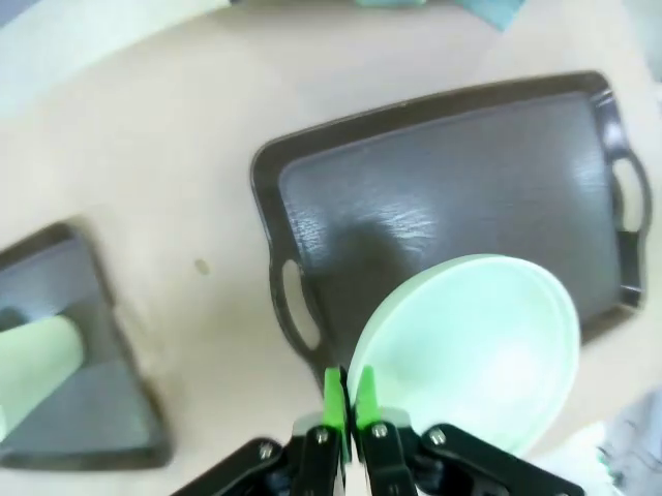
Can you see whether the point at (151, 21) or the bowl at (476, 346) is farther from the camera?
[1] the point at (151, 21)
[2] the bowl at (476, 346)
[1] the point at (151, 21)
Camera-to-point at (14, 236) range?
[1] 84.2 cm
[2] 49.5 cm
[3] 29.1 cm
[3] 29.1 cm
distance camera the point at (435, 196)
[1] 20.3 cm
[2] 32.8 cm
[2] 32.8 cm
